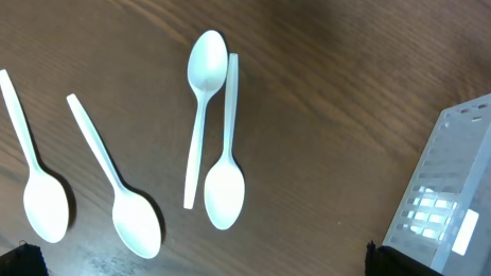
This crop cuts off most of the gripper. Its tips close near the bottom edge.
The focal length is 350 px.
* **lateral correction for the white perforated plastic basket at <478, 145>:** Right.
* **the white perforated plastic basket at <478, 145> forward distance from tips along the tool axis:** 17 cm.
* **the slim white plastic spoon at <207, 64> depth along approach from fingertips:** 26 cm.
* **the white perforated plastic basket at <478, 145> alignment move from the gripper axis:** 22 cm right, then 5 cm down.
